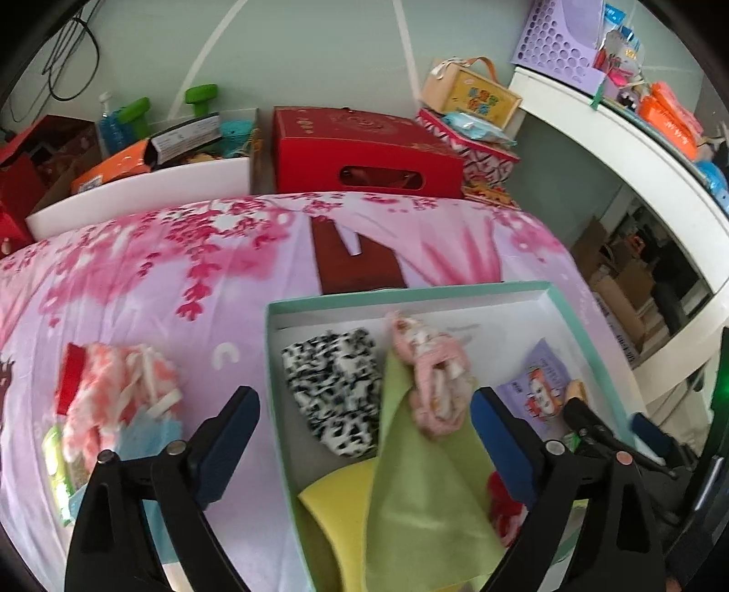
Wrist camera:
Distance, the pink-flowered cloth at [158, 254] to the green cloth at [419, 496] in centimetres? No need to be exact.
29 cm
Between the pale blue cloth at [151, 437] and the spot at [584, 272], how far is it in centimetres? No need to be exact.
171 cm
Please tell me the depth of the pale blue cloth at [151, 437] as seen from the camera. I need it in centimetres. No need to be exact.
11 cm
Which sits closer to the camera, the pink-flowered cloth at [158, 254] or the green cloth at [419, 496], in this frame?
The green cloth
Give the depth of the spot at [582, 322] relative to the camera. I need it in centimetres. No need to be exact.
28 cm
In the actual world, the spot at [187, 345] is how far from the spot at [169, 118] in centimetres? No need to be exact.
57 cm
